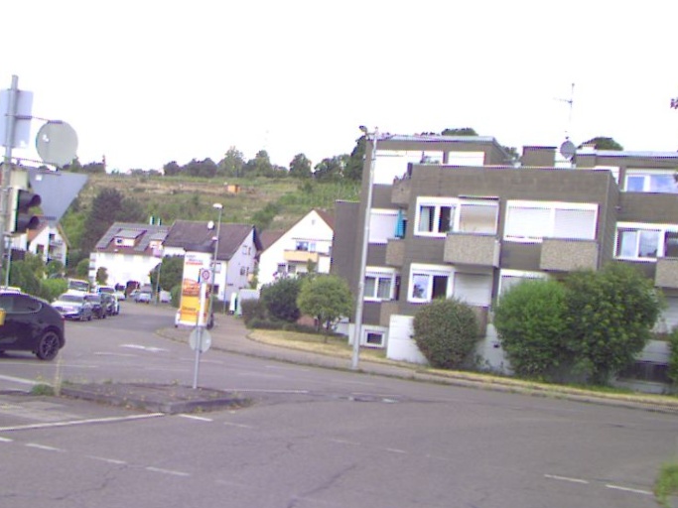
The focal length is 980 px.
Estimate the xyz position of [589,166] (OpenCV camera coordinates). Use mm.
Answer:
(11509, -3871, 48710)

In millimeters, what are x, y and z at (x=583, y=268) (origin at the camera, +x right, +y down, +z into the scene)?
(8589, 562, 36894)

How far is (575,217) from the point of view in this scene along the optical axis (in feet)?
134

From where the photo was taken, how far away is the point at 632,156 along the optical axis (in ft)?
158

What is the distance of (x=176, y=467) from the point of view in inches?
357

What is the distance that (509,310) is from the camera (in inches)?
1451

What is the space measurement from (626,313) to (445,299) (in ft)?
22.7

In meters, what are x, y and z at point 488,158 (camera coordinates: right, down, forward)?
(6.72, -4.17, 47.14)

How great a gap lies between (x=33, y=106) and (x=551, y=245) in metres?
29.6

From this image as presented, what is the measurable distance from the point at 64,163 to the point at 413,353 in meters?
29.6

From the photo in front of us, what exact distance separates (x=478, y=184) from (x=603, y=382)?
9862 mm

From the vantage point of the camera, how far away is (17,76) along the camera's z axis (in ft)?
40.2

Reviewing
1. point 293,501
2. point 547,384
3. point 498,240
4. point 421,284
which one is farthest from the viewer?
point 421,284

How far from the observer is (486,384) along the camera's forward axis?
3302 cm

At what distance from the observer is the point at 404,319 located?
41250 millimetres

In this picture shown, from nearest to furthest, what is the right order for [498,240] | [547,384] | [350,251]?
1. [547,384]
2. [498,240]
3. [350,251]

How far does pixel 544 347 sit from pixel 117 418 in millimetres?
26045

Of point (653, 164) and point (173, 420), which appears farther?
point (653, 164)

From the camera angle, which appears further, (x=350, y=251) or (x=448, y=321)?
(x=350, y=251)

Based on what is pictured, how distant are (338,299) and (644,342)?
13.6 m

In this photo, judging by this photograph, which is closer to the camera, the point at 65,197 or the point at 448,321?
the point at 65,197

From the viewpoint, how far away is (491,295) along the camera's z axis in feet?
137

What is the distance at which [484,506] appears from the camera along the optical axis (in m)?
9.33
